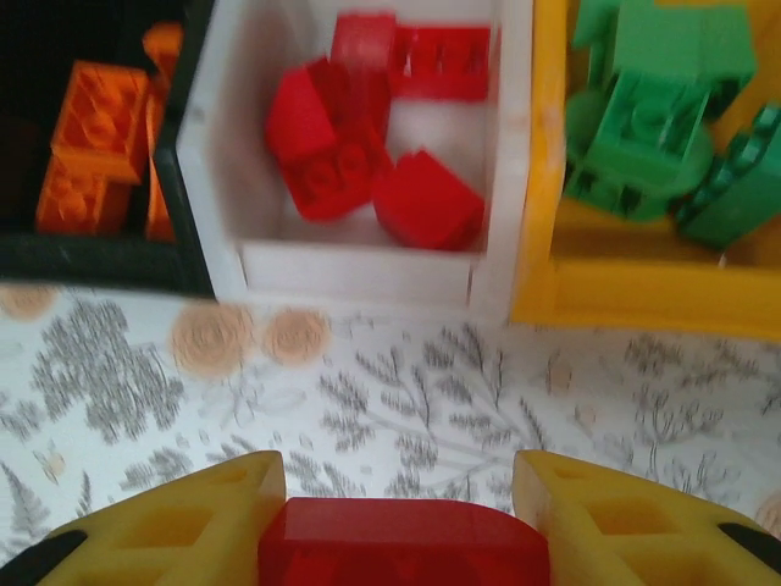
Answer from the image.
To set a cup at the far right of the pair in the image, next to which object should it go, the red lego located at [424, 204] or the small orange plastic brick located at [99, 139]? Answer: the red lego
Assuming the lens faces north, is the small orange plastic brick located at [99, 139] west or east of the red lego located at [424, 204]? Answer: west
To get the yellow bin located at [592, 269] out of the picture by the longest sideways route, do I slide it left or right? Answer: left
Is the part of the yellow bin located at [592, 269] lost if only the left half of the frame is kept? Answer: yes
